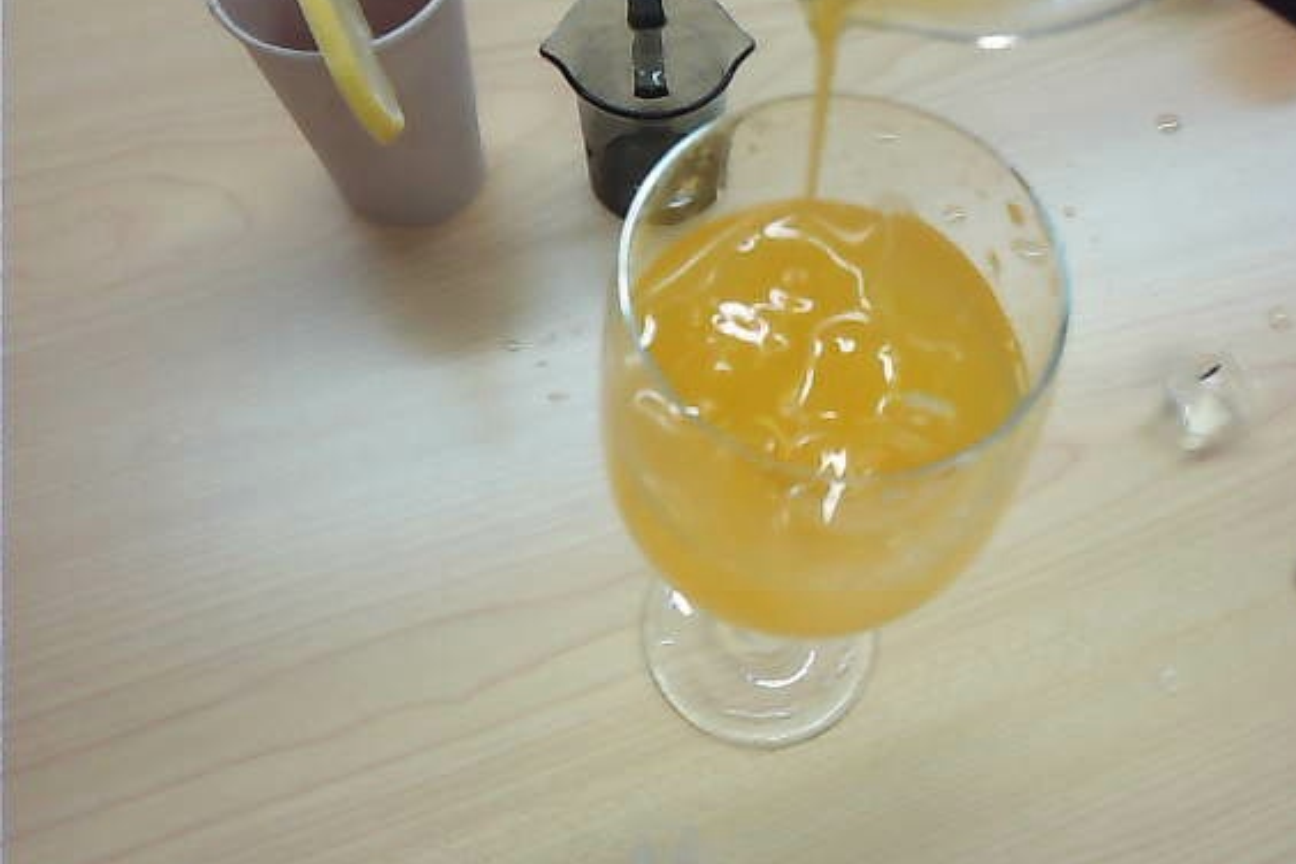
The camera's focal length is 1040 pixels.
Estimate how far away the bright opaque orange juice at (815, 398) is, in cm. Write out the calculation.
True size ≈ 7.5 cm
Endpoints: (808, 633), (821, 201)
Size in pixels = √((821 - 808)² + (633 - 201)²) = 432 px
Distance from the camera = focal length × true size / size in pixels = 1040 × 7.5 / 432 = 18.1 cm
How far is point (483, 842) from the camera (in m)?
0.305
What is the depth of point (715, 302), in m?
0.177
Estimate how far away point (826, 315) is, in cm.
17.9
